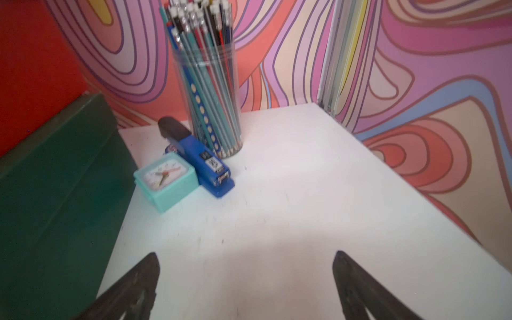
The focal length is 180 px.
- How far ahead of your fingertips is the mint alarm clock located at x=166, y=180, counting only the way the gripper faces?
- 0.127 m
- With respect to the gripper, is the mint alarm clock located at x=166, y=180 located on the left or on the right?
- left
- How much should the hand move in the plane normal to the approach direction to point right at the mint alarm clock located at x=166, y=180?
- left 0.104 m, down 0.034 m
